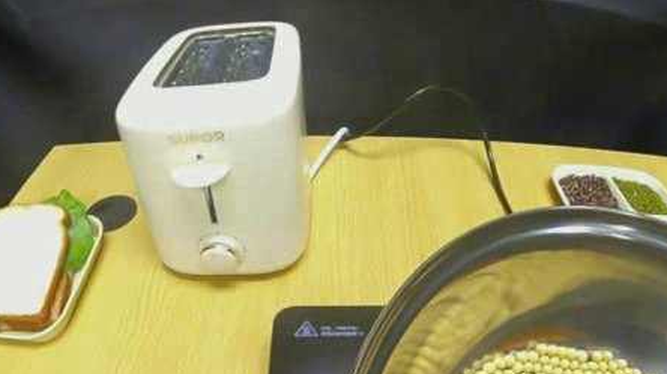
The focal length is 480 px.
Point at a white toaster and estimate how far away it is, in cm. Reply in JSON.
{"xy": [218, 144], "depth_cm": 27.8}
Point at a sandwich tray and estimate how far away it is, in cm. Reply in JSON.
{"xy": [18, 272], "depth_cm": 32.5}
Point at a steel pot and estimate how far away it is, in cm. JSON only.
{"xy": [655, 310], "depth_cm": 19.3}
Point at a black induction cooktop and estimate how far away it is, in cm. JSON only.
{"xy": [316, 355], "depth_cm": 26.3}
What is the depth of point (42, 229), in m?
0.356
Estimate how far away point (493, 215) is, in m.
0.424
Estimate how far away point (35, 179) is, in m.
0.498
